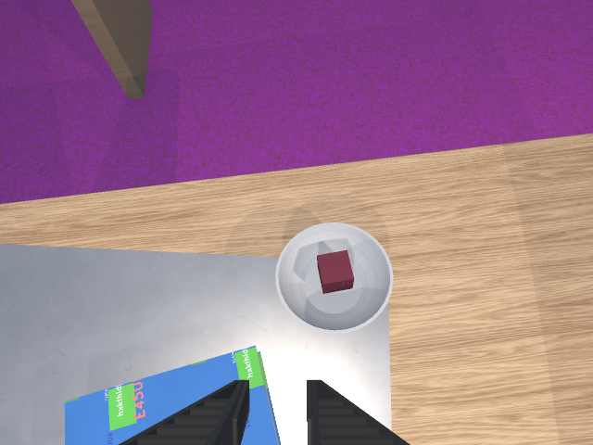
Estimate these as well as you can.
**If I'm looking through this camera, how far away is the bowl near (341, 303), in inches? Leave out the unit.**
16.2

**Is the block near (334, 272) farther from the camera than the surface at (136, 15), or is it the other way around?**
surface at (136, 15)

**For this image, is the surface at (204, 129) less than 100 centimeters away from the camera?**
no

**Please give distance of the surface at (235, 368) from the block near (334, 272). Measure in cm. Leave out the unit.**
12.6

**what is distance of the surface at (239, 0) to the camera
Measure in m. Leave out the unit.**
1.967

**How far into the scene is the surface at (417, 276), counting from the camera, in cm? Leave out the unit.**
42.3

